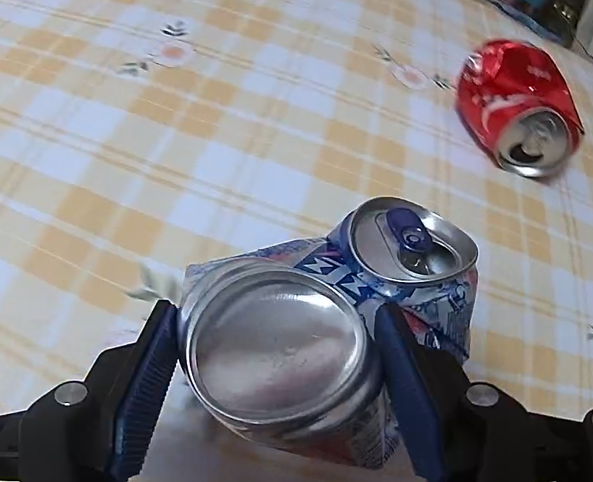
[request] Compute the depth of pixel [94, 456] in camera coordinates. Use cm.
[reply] around 6.3 centimeters
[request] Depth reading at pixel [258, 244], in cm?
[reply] around 19.9 centimeters
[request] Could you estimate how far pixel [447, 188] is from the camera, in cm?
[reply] around 24.9 centimeters
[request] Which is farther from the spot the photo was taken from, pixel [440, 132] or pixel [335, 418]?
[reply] pixel [440, 132]
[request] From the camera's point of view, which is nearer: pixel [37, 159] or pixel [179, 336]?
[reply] pixel [179, 336]
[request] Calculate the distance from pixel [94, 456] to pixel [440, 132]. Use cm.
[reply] around 26.9 centimeters
